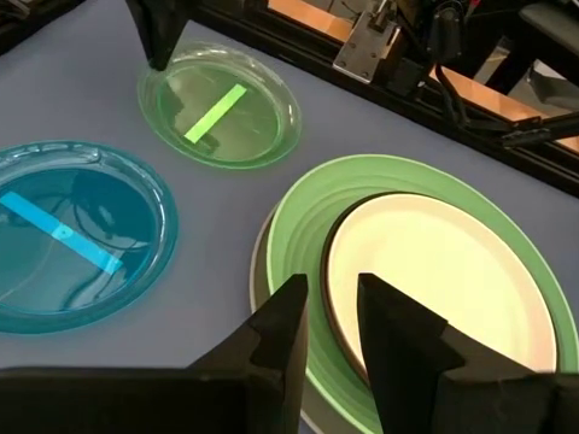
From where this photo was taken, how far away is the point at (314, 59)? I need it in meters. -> Approx. 0.473 meters.
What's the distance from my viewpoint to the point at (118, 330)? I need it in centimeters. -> Approx. 24.6 centimeters.
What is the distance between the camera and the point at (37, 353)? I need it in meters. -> Approx. 0.227 meters.
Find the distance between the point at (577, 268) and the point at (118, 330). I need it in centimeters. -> Approx. 43.6 centimeters.
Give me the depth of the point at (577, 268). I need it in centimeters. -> Approx. 39.9 centimeters.
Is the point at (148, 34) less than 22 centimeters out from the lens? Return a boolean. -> False
